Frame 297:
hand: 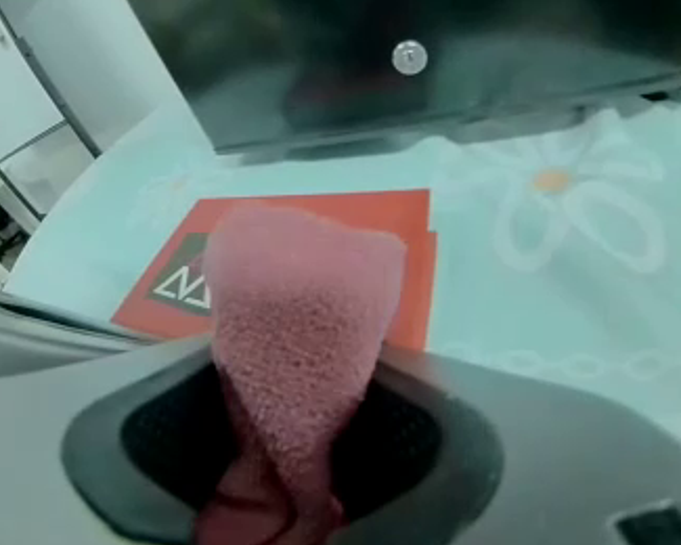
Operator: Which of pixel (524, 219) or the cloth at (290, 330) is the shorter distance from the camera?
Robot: The cloth at (290, 330).
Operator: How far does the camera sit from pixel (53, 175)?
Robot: 142.9cm.
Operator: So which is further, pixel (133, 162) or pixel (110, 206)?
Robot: Pixel (133, 162).
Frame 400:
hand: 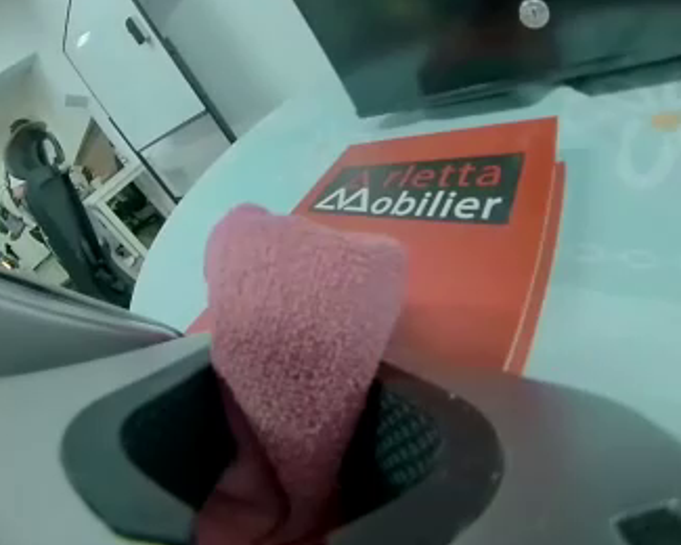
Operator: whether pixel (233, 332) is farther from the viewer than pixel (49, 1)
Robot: No.
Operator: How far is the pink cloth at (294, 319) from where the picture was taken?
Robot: 7.0cm.
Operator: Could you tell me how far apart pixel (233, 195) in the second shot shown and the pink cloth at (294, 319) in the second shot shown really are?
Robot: 40.6cm.
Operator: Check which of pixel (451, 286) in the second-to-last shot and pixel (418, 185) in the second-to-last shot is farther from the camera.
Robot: Pixel (418, 185) in the second-to-last shot.
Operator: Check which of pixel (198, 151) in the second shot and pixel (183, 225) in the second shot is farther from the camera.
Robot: Pixel (198, 151) in the second shot.
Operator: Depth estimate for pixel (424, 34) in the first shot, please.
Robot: 15.2cm.
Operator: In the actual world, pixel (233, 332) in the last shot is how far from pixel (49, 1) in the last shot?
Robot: 283.3cm.
